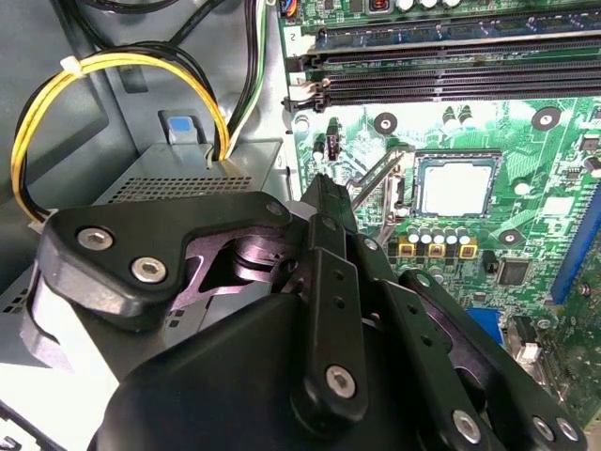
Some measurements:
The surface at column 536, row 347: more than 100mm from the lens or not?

yes

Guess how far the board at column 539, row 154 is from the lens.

Approximately 187mm.

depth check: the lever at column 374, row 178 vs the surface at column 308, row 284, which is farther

The lever at column 374, row 178, I'd say.

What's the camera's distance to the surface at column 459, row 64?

167mm, roughly.

